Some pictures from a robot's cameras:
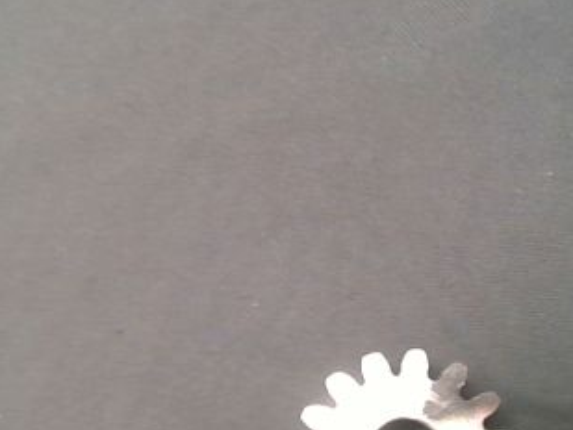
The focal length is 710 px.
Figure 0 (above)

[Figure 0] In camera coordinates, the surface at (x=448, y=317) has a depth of 16.3 cm.
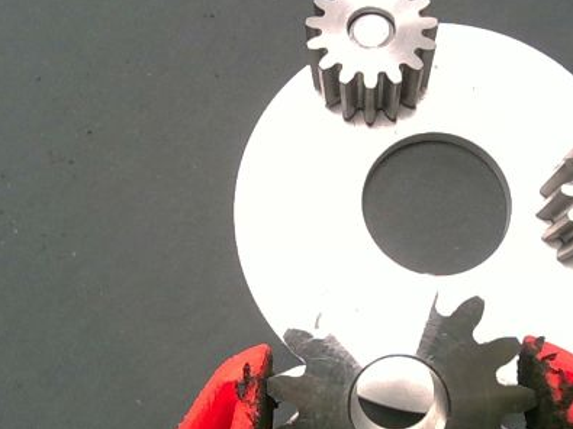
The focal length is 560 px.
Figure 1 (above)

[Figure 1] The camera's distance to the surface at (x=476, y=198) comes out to 19.1 cm.
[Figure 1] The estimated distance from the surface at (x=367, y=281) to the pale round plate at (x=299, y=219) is 3.1 cm.
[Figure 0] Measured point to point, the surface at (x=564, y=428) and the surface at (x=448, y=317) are 3.4 cm apart.
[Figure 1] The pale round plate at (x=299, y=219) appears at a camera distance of 19.2 cm.
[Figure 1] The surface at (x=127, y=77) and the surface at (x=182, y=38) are 2.6 cm apart.
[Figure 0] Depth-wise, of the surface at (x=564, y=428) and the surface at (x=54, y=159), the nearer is the surface at (x=564, y=428).
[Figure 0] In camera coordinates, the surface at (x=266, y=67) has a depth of 18.7 cm.
